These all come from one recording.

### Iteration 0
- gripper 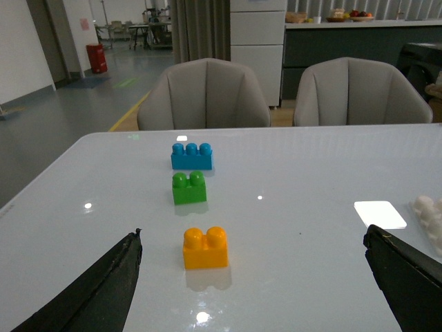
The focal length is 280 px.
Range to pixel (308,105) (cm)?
About 97.4 cm.
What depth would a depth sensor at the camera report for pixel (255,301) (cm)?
About 35.5 cm.
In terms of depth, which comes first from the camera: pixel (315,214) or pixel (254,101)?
Pixel (315,214).

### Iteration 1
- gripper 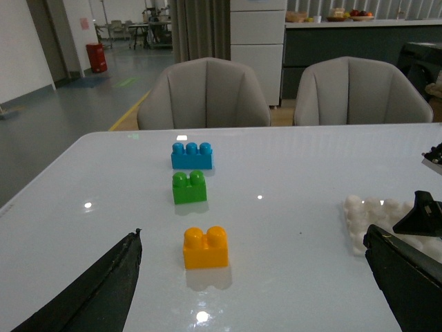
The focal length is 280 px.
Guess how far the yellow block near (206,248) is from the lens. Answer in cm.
About 38.5 cm.
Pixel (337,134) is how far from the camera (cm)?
About 83.3 cm.
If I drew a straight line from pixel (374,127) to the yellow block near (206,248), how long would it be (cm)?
About 74.2 cm.
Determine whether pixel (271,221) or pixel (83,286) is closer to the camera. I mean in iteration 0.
Pixel (83,286).

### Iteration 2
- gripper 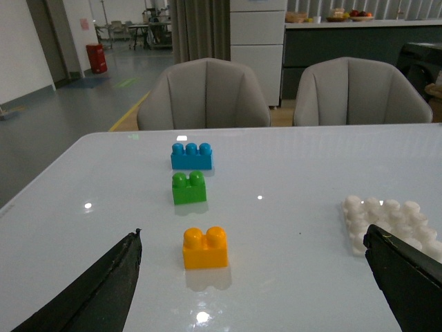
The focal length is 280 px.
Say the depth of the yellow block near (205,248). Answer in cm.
About 38.5 cm.
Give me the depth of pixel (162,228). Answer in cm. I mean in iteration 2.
About 48.1 cm.

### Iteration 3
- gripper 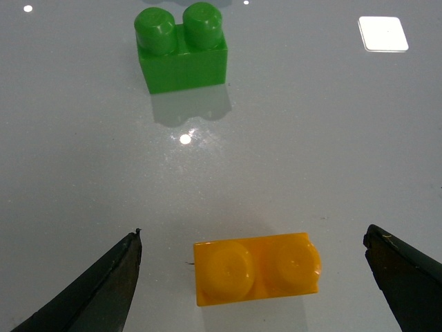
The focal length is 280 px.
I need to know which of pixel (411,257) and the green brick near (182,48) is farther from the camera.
The green brick near (182,48).

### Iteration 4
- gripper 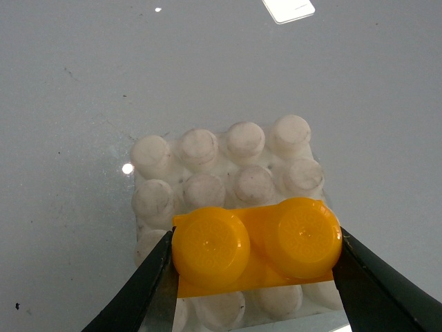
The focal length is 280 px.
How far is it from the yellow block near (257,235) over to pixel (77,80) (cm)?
About 21.7 cm.
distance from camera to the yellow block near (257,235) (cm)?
About 9.6 cm.
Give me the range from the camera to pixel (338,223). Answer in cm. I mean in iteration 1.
About 47.8 cm.
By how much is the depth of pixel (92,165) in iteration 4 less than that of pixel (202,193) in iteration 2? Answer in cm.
33.2 cm.
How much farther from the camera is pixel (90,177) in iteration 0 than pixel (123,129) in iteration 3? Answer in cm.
43.3 cm.
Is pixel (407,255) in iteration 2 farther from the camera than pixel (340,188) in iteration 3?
Nope.
